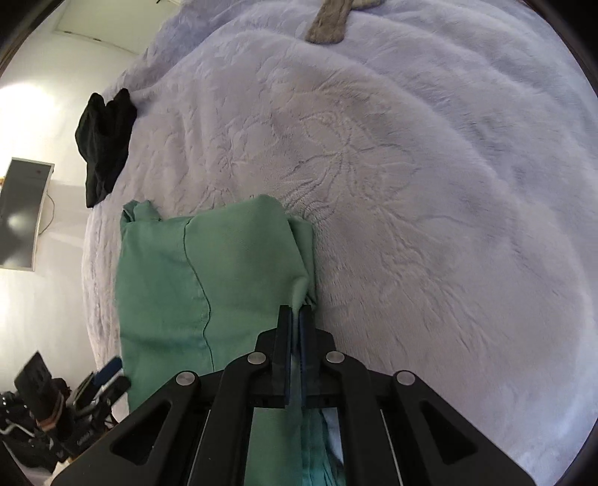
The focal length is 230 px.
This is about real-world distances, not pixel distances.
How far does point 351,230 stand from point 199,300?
0.11m

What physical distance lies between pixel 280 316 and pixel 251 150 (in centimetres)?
13.4

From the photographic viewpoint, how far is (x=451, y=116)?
0.10 m

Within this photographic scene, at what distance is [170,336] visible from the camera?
157 mm

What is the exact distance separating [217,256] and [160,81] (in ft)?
1.79

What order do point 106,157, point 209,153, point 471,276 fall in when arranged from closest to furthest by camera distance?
point 471,276 → point 209,153 → point 106,157

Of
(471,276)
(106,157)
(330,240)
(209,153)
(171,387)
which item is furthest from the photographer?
(106,157)

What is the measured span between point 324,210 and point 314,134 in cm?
5.6

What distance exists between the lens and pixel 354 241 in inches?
5.03

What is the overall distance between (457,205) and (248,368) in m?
0.12

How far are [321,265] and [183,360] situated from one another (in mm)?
134

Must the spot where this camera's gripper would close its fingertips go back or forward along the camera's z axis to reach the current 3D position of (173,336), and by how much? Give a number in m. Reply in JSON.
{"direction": "forward", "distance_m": 0.027}

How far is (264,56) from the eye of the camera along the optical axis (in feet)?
0.59

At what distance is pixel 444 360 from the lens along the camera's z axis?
0.09 metres

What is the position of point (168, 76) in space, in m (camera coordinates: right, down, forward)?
(-0.287, -0.404, 0.350)

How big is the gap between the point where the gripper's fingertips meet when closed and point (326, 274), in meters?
0.03

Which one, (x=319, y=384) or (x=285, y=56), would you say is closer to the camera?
(x=319, y=384)

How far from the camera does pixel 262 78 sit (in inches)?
6.91

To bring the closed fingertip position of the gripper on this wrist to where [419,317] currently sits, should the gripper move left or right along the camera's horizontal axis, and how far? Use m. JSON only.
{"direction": "right", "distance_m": 0.062}

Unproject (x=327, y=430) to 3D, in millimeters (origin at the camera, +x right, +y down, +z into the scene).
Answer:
(19, 99, 101)

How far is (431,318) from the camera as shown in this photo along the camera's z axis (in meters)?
0.10

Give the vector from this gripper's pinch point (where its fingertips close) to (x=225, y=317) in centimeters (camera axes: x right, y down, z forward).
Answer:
(-4.5, 0.4, 0.8)

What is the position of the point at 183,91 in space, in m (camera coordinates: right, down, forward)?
(-0.179, -0.260, 0.272)

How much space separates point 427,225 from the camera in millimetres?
106

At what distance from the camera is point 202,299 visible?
14.6 cm

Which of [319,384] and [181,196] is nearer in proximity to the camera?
[319,384]
